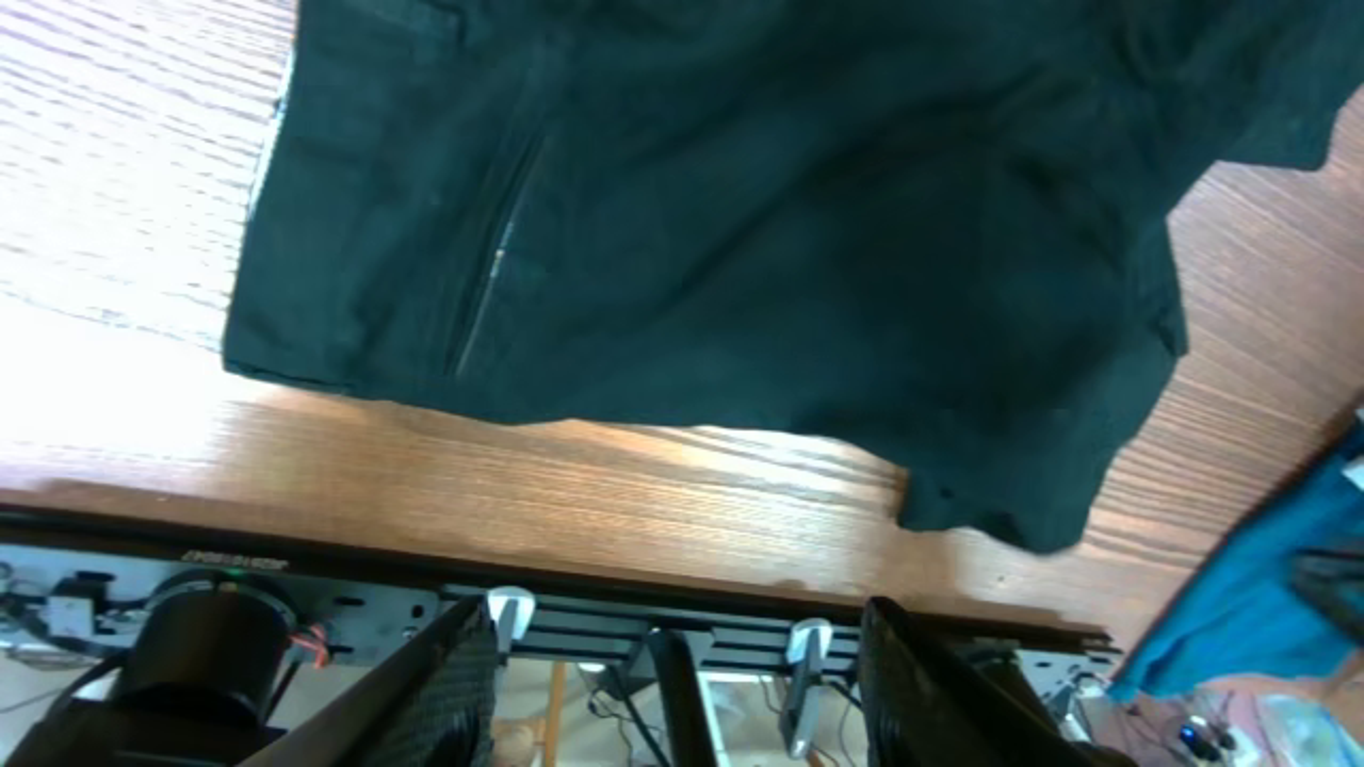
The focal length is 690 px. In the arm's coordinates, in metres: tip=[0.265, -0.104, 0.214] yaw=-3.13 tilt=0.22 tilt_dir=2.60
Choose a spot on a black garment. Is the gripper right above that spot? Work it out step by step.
Black garment: at (755, 214)
Where the gripper would land: (583, 187)
Error right in the image ~ 0.071 m
Error up in the image ~ -0.016 m
Image right, in the arm's axes = (cos(yaw), sin(yaw)) = (cos(-3.13), sin(-3.13)) = (-1.000, -0.012)
Image up, in the arm's axes = (-sin(yaw), cos(yaw)) = (0.012, -1.000)
Move = error right * image right + error up * image up = 0.071 * (-1.000, -0.012) + (-0.016) * (0.012, -1.000) = (-0.071, 0.015) m
Target = tip + move = (0.265, -0.104) + (-0.071, 0.015) = (0.194, -0.089) m
Distance to move = sqrt((-0.071)**2 + 0.015**2) = 0.073 m
Lined up (within 0.02 m)? 0.073 >= 0.02, so no
